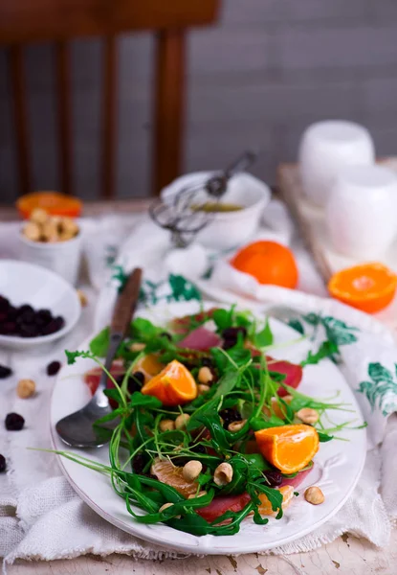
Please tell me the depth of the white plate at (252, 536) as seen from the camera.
0.93 m

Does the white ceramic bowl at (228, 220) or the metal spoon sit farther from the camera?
the white ceramic bowl

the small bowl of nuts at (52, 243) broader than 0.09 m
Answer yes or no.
no

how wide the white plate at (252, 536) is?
0.26 m

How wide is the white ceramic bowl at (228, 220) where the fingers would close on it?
0.12 m

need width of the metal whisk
0.05 m

